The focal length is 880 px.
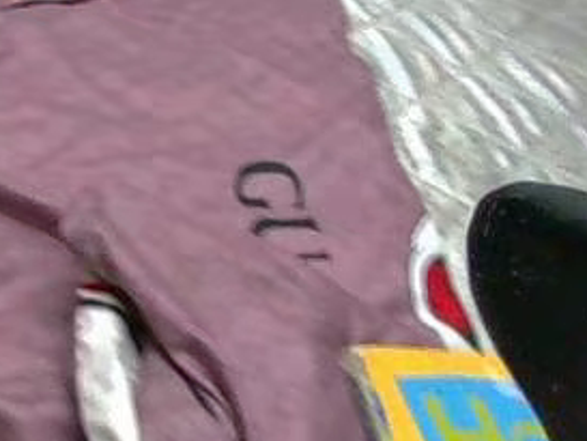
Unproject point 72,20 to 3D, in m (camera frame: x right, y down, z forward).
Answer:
(-0.171, -0.155, 0.648)

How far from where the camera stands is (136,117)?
56.8cm

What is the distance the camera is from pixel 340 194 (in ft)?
1.810

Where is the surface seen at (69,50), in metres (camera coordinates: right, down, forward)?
(-0.163, -0.124, 0.612)

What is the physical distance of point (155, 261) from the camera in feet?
1.281

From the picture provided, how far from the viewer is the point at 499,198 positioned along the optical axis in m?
0.105

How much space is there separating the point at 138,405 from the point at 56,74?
32.1 cm

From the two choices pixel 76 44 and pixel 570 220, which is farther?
pixel 76 44

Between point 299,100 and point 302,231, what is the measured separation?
14.6 centimetres

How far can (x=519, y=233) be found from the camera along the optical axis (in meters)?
0.099

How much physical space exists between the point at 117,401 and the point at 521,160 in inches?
18.06

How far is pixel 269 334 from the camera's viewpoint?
396mm

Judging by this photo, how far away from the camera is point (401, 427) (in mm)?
420

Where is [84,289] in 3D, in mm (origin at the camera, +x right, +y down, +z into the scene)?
(-93, 31, 382)

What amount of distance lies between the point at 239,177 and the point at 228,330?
170mm

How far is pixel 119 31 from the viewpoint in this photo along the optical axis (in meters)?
0.651

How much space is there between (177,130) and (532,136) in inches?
12.55

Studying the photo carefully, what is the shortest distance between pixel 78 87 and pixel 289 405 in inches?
11.83

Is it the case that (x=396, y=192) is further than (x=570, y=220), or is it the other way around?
(x=396, y=192)

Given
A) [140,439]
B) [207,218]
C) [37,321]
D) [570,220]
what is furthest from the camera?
[207,218]

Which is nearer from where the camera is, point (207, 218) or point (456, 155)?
point (207, 218)

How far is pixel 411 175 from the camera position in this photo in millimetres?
648

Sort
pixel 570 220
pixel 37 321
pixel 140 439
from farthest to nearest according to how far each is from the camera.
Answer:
1. pixel 37 321
2. pixel 140 439
3. pixel 570 220
